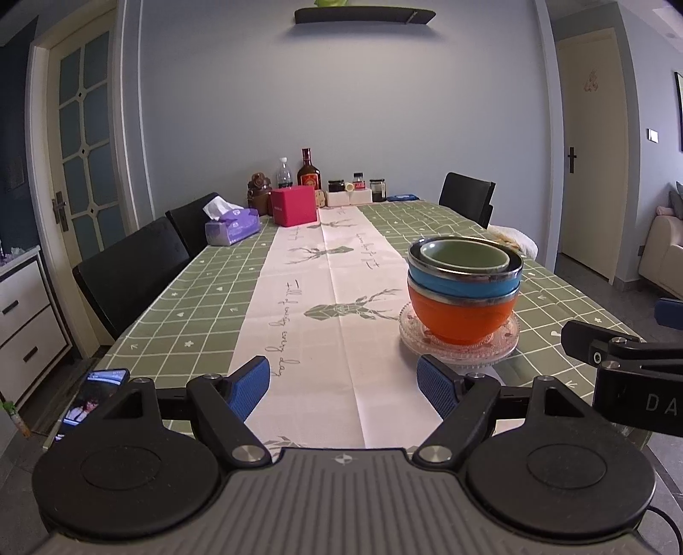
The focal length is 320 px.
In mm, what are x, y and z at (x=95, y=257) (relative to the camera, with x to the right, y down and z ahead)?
(-455, -51, 458)

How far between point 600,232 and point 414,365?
9.193 feet

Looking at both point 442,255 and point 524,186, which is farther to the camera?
point 524,186

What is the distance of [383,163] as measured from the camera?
4.436 ft

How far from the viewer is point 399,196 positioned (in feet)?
4.52

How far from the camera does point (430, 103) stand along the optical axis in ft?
4.12

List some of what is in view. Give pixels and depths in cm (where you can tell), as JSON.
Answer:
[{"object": "orange bowl", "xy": [460, 317], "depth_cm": 30.2}, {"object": "phone", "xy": [91, 397], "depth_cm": 28.7}, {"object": "long table", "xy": [205, 290], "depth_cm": 58.8}, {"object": "pink box", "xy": [295, 205], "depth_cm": 101.3}, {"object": "blue bowl", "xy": [462, 284], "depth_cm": 28.6}, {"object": "clear glass plate", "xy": [458, 348]}]

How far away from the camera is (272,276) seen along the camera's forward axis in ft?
2.07

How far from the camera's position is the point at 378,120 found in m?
1.27

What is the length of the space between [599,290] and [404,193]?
185.6cm

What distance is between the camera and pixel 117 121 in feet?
3.64

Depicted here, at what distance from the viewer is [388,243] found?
768mm

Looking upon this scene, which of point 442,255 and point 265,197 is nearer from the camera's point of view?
point 442,255

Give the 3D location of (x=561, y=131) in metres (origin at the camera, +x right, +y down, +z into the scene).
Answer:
(1.211, -0.848, 1.295)

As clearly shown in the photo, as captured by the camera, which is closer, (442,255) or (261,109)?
(442,255)

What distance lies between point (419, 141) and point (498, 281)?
49.09 inches

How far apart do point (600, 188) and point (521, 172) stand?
55.65 inches

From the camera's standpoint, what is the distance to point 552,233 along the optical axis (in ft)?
5.02
